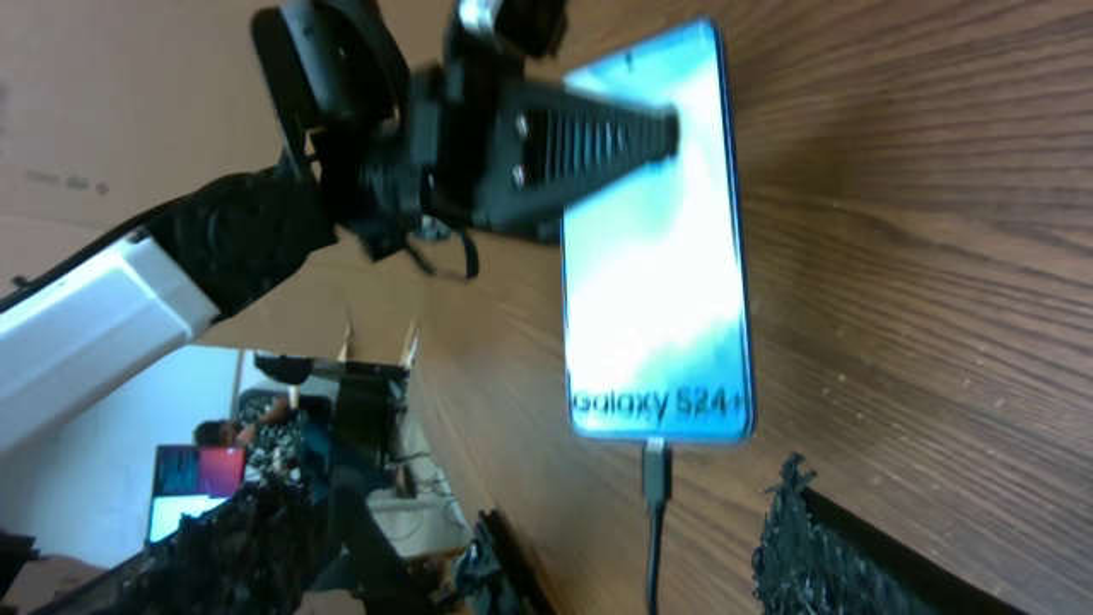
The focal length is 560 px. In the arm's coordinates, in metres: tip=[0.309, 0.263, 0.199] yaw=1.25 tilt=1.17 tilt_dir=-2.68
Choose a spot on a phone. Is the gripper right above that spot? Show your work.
Phone: at (658, 340)
Going straight down, the gripper lands at: (1040, 488)
Error right in the image ≈ -0.066 m
Error up in the image ≈ 0.052 m
Image right, in the arm's axes = (cos(yaw), sin(yaw)) = (cos(1.25), sin(1.25)) = (0.315, 0.949)
Image up, in the arm's axes = (-sin(yaw), cos(yaw)) = (-0.949, 0.315)
Move = error right × image right + error up × image up = -0.066 × (0.315, 0.949) + 0.052 × (-0.949, 0.315) = (-0.070, -0.046) m
Goal = tip + move = (0.309, 0.263) + (-0.070, -0.046) = (0.239, 0.217) m
Length of the move = √((-0.070)² + (-0.046)²) = 0.084 m
Lined up (within 0.02 m)? 0.084 ≥ 0.02, so no
